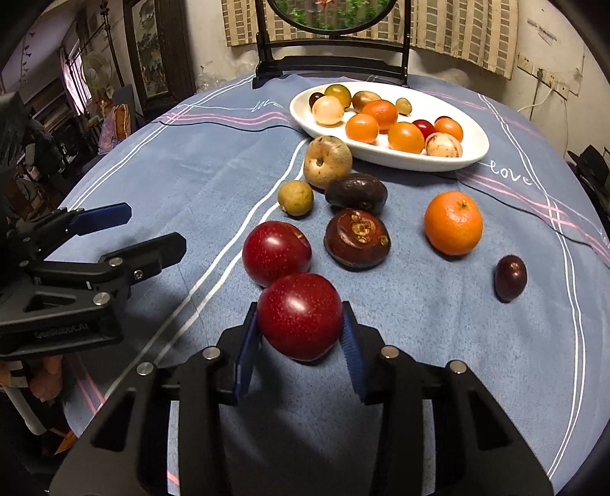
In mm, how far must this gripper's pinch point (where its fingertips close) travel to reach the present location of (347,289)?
30

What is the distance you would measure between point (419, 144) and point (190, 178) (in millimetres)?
236

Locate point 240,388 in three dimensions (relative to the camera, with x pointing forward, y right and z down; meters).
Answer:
(0.066, -0.020, 0.046)

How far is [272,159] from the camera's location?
22.9 cm

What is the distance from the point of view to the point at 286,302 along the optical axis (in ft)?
0.318

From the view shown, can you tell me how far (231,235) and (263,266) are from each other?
0.063 m

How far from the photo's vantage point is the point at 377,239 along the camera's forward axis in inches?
5.44

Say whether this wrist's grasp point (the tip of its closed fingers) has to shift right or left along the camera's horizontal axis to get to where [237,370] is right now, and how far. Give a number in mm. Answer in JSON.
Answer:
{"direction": "left", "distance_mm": 23}

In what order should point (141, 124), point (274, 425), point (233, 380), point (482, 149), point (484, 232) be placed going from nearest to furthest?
point (233, 380), point (274, 425), point (484, 232), point (482, 149), point (141, 124)

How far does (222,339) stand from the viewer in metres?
0.087

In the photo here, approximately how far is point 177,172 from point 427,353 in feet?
0.955

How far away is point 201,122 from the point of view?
1.044 ft

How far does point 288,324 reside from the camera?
0.308 ft

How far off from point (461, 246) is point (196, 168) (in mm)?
264

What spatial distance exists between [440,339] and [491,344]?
4.1 cm

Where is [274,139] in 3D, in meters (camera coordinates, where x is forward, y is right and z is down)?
(0.250, -0.032, -0.127)

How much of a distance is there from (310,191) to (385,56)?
3.684 feet

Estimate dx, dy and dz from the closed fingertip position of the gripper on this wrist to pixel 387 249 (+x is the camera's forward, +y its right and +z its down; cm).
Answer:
(1.1, 5.3, -3.6)

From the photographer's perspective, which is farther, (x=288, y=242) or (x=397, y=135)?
(x=397, y=135)

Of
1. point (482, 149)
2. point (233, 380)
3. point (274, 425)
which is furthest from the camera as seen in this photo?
point (482, 149)

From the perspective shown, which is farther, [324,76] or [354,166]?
[324,76]

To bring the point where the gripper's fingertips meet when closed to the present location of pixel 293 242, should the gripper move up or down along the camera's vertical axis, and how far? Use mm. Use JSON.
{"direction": "up", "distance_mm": 40}

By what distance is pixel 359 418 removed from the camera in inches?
3.56

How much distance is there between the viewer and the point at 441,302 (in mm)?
125

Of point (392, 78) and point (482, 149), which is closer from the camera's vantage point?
point (482, 149)

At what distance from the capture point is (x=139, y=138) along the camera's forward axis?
0.318 m

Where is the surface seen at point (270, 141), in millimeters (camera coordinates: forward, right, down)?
(251, -36, -125)
